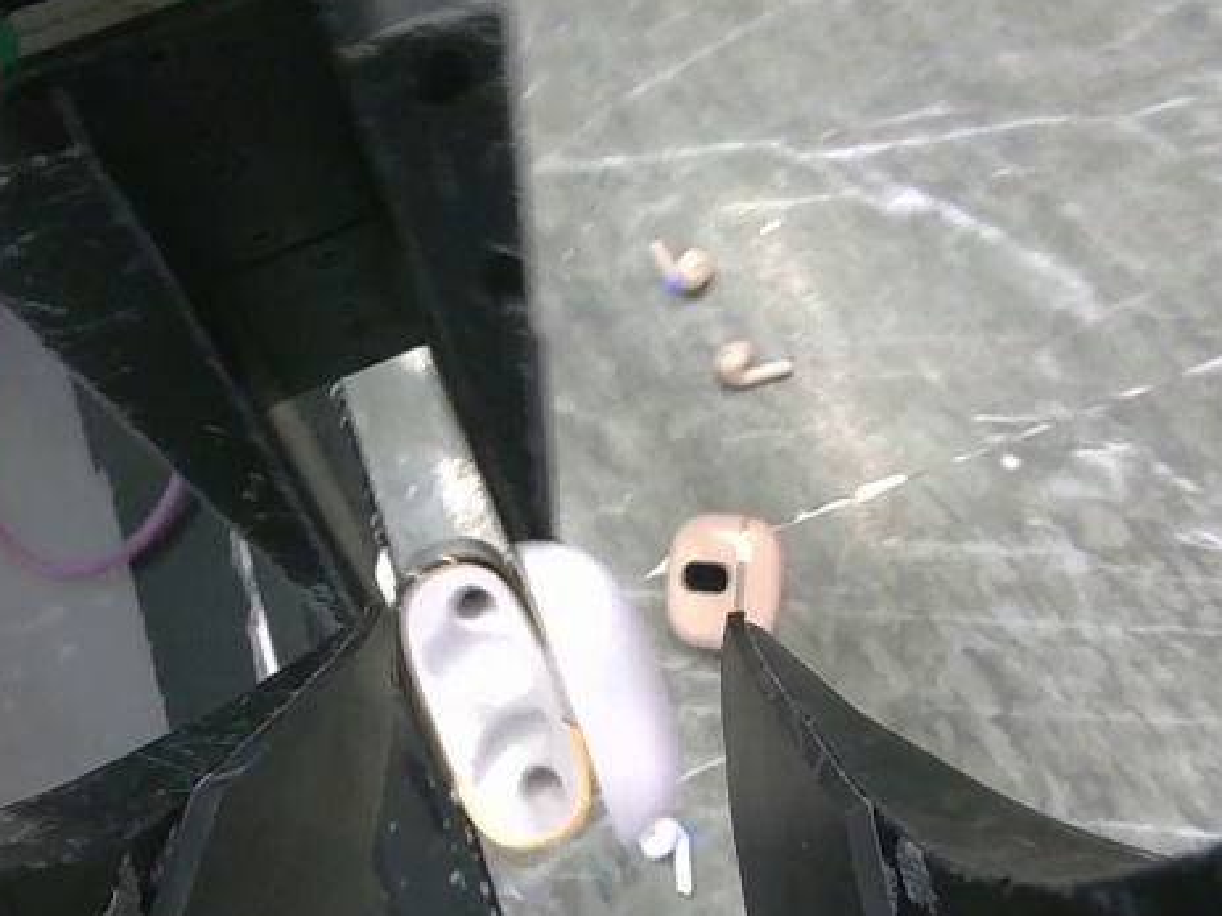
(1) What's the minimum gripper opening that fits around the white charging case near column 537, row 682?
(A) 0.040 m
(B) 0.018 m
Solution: A
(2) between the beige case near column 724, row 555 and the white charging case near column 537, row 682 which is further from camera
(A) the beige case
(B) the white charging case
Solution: A
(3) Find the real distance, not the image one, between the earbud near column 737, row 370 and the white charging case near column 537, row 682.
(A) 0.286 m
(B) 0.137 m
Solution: A
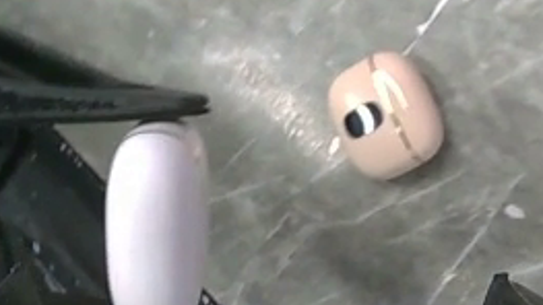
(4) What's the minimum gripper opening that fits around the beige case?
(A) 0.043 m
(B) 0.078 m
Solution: A
